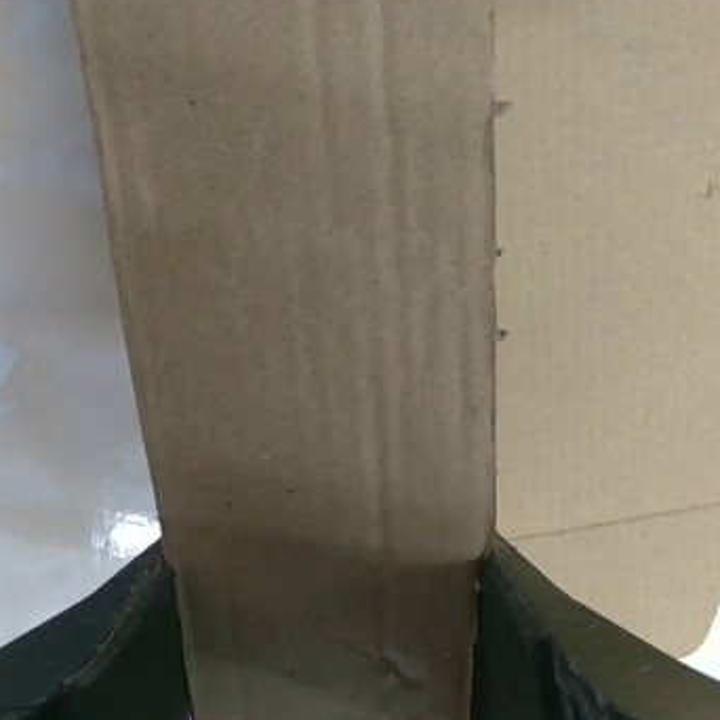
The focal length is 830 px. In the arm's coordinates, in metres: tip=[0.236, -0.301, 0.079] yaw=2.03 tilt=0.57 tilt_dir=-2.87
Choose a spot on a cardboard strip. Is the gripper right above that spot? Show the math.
Cardboard strip: pixel (289, 89)
Going straight down, the gripper lands at: (331, 549)
Offset right in the picture ≈ -0.008 m
Offset up in the picture ≈ 0.074 m
Picture right, in the arm's axes = (cos(yaw), sin(yaw)) = (cos(2.03), sin(2.03)) = (-0.443, 0.896)
Picture up, in the arm's axes = (-sin(yaw), cos(yaw)) = (-0.896, -0.443)
Move = offset right × picture right + offset up × picture up = -0.008 × (-0.443, 0.896) + 0.074 × (-0.896, -0.443) = (-0.063, -0.040) m
Goal = tip + move = (0.236, -0.301) + (-0.063, -0.040) = (0.173, -0.341) m
Distance to move = √((-0.063)² + (-0.040)²) = 0.075 m
Lined up (within 0.02 m)? 0.075 ≥ 0.02, so no
